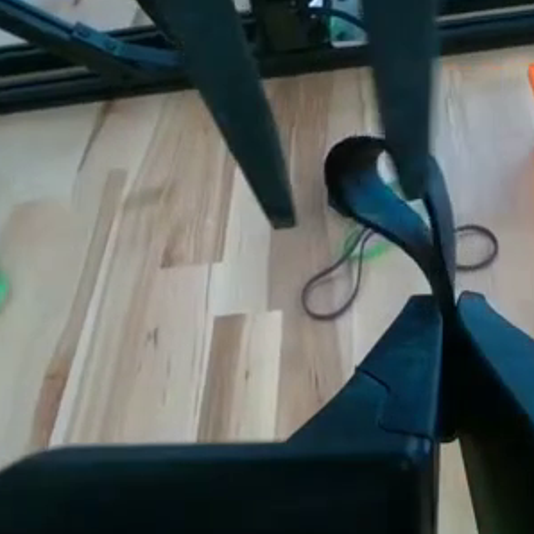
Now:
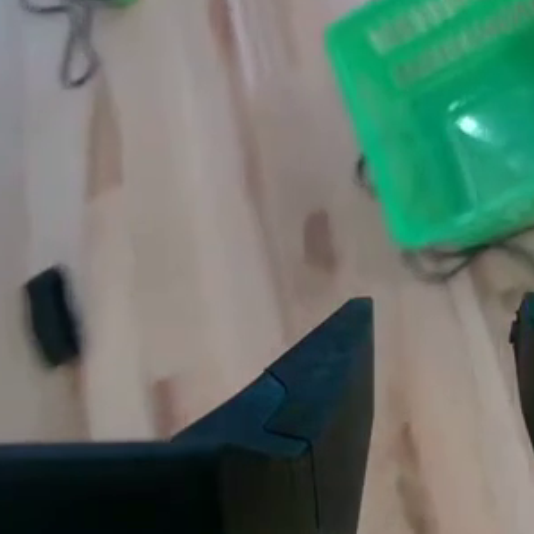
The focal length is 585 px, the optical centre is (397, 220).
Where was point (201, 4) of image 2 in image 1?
[39, 373]
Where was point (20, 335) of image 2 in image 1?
out of view
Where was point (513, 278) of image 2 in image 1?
out of view
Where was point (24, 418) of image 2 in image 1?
out of view
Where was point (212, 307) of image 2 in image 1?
out of view
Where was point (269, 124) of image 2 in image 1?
out of view
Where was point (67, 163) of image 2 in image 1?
out of view
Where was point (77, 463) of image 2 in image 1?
on the gripper
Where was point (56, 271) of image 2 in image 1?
out of view
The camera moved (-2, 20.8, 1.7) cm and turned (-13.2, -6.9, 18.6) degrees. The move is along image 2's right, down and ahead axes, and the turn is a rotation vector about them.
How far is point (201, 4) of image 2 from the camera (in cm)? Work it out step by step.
Same point in image 1: (39, 373)
Lens distortion: too large to triangulate
Estimated depth ≈ 37.9 cm
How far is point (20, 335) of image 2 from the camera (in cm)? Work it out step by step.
Same point in image 1: out of view, so can't triangulate
Estimated depth ≈ 34.7 cm
